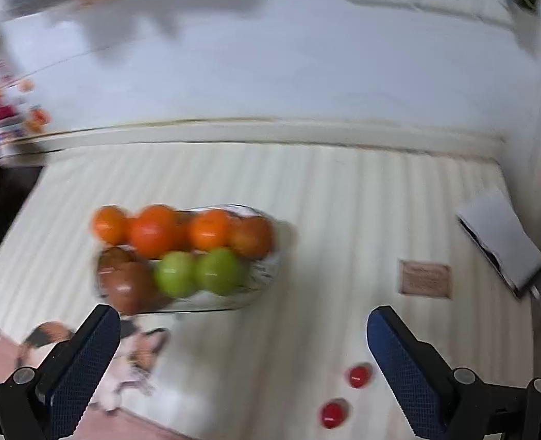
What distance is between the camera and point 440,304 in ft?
1.16

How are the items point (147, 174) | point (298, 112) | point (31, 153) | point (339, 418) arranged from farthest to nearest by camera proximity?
point (31, 153), point (147, 174), point (298, 112), point (339, 418)

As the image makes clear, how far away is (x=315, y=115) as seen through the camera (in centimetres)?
50.6

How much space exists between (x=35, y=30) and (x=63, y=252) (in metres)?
0.43

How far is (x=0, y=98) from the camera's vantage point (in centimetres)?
55.3

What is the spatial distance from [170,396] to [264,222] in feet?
0.81

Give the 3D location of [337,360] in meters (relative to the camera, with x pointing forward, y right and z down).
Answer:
(0.338, 0.079, 0.161)

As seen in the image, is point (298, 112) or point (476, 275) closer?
point (476, 275)

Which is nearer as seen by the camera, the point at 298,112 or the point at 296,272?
the point at 296,272

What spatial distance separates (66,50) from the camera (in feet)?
1.44

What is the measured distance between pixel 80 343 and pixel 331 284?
34.4 cm

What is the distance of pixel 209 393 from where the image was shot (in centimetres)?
33.3

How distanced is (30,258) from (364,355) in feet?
1.98

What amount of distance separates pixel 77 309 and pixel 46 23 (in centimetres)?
50.8

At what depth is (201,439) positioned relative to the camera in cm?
29.9

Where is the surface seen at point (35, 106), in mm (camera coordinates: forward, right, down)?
(574, -556, -276)

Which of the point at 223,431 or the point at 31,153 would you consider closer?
the point at 223,431

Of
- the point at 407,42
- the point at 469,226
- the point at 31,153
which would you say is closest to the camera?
the point at 407,42

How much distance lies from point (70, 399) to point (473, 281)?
442mm

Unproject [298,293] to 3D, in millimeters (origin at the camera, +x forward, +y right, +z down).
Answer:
(394, 35, 92)

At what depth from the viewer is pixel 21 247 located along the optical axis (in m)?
0.51

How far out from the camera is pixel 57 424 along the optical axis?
57 millimetres

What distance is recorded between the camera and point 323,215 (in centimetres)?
45.5
